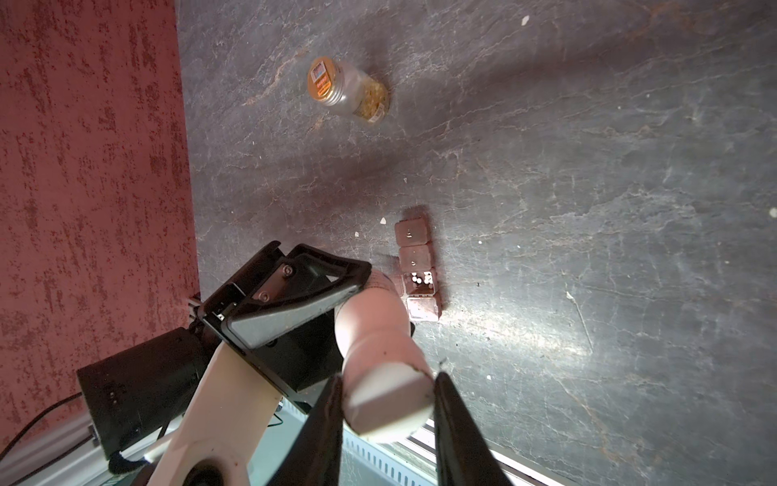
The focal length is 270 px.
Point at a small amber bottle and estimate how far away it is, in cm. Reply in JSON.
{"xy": [341, 86], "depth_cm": 26.9}
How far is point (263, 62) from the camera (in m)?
0.441
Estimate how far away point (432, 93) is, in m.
0.308
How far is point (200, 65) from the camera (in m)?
0.535
